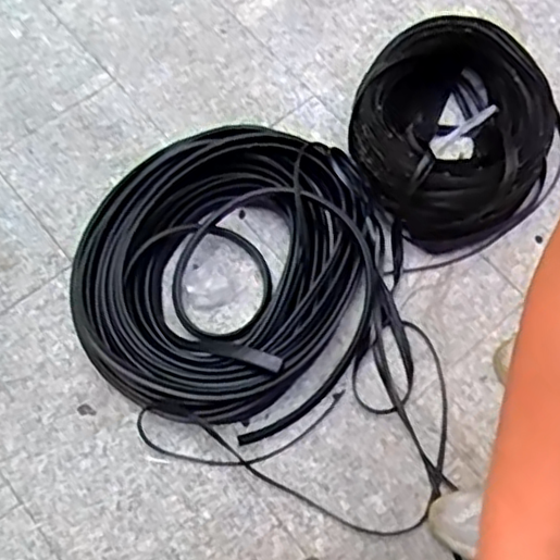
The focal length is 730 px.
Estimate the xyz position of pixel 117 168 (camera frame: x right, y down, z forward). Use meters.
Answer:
(-0.334, -0.231, 1.503)

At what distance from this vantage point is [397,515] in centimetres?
118.3

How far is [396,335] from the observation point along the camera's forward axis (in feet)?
4.255

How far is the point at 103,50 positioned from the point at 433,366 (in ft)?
3.386

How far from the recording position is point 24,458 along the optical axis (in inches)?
48.68

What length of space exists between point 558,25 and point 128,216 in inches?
42.04

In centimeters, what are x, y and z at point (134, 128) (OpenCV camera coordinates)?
(-31.2, -32.4, 155.8)

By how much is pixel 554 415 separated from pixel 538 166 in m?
1.056

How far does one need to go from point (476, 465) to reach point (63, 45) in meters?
1.298

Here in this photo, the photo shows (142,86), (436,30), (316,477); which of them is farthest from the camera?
(142,86)

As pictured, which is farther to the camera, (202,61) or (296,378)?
(202,61)

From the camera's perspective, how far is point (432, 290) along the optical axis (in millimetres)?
1339

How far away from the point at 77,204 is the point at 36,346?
0.974ft

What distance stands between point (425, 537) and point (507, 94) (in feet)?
2.857

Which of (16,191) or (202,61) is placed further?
(202,61)

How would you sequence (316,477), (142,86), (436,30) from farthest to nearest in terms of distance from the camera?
(142,86) → (436,30) → (316,477)

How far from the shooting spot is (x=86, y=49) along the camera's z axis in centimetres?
167.4

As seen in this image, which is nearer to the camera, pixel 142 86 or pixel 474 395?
pixel 474 395

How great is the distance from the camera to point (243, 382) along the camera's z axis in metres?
1.208

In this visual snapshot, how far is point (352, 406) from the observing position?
1260 mm

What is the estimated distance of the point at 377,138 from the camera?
136.6 centimetres

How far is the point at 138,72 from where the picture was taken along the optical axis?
163.5 centimetres

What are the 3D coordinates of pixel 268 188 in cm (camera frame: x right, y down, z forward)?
(-2.3, -17.3, 137.5)
